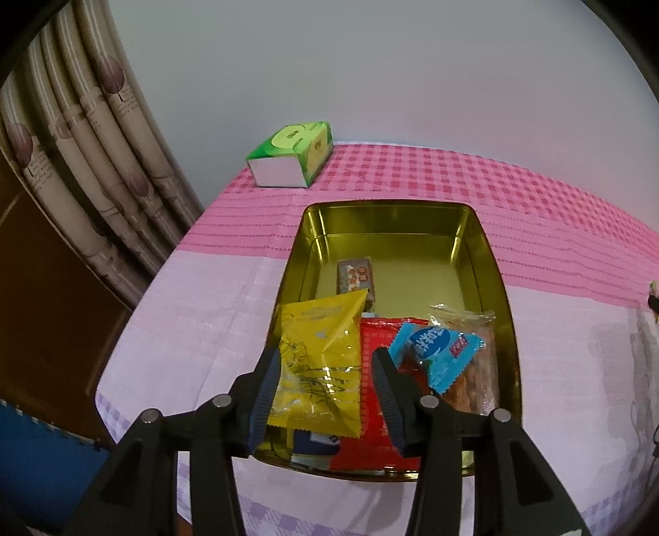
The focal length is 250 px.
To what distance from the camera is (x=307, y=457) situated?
128mm

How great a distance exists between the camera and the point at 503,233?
250 millimetres

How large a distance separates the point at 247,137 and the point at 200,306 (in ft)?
1.433

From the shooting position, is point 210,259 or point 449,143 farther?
point 449,143

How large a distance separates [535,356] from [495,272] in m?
0.094

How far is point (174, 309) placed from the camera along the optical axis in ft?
0.881

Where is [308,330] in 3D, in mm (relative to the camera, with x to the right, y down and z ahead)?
(-11, 30, 161)

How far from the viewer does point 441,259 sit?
9.55 inches

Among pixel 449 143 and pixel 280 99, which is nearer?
pixel 449 143

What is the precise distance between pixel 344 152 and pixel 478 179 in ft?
0.777

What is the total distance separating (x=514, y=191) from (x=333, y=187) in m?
0.286

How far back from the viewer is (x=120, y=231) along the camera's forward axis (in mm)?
523

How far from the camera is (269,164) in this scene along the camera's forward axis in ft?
1.121

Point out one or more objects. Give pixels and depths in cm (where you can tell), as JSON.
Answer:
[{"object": "blue packet", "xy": [436, 358], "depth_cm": 12.0}, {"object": "red packet", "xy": [372, 396]}, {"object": "green tissue box", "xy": [292, 154], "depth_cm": 31.9}, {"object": "small grey packet", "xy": [356, 276], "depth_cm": 22.2}, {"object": "gold metal tin", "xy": [395, 231], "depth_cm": 26.8}, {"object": "yellow snack packet", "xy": [319, 371], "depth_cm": 14.0}]

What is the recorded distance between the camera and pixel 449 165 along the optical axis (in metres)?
0.347

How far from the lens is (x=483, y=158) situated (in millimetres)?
353

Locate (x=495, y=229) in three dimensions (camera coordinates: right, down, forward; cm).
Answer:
(21.1, -6.7, 25.6)

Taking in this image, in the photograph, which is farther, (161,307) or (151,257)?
(151,257)
